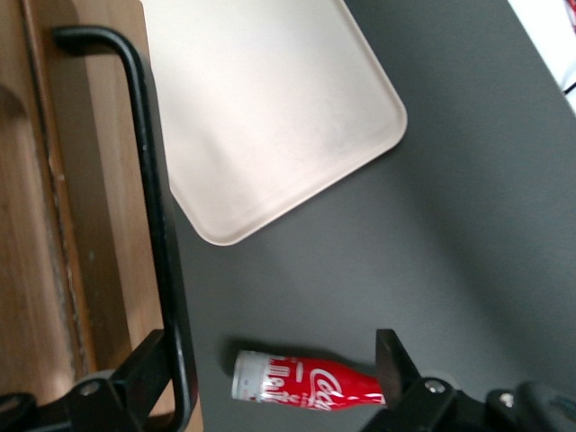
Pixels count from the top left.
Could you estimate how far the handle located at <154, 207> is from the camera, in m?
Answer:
0.127 m
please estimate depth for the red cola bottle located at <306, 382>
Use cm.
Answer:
38.1 cm
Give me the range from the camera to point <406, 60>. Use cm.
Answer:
38.5 cm
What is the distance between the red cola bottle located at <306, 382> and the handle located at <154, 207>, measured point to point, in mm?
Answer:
322 mm
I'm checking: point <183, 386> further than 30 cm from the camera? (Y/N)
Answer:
N
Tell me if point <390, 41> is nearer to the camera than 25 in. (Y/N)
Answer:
Y
